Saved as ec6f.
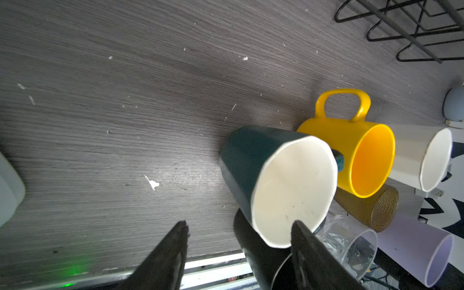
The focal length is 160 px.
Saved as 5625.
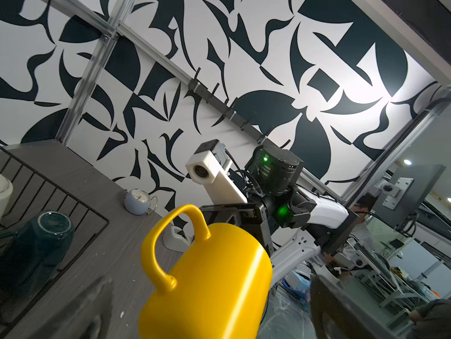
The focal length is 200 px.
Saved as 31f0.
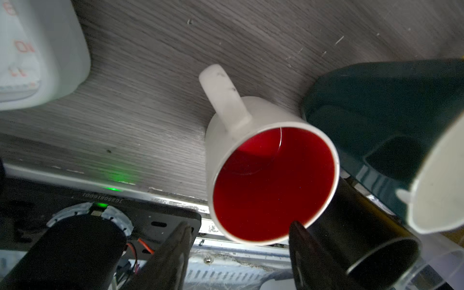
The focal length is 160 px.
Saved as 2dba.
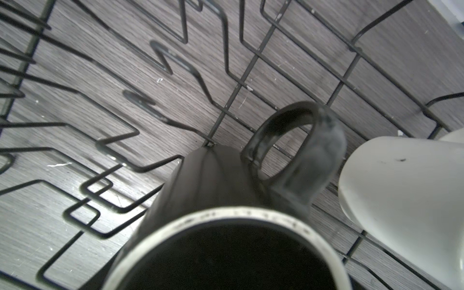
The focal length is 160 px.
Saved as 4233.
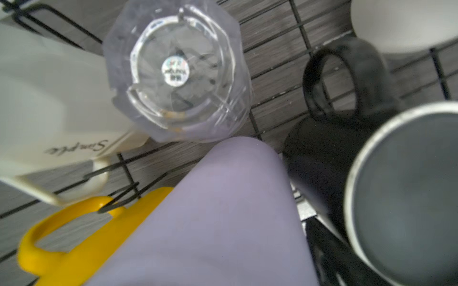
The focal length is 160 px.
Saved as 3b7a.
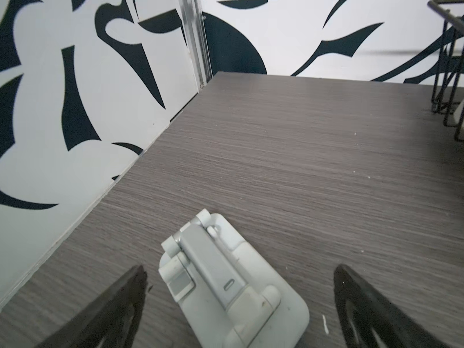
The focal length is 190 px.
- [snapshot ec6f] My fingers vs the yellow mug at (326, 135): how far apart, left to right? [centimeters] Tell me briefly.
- 11.1 centimetres right.
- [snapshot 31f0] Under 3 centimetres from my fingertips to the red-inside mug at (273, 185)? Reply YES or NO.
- NO
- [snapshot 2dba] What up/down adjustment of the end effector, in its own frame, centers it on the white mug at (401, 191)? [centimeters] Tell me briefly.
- Estimate: 1.5 centimetres up.
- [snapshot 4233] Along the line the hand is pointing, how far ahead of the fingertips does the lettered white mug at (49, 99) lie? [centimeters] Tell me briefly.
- The lettered white mug at (49, 99): 1.4 centimetres.
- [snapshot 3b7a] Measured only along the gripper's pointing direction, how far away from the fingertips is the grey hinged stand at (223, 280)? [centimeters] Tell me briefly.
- Something like 2.7 centimetres.
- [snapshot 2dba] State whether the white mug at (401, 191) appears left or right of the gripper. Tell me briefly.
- Right, that's it.
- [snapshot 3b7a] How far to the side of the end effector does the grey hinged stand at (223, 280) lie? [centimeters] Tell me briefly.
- Roughly 0.9 centimetres left.
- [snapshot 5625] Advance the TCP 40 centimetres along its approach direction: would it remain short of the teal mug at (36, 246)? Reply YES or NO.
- NO
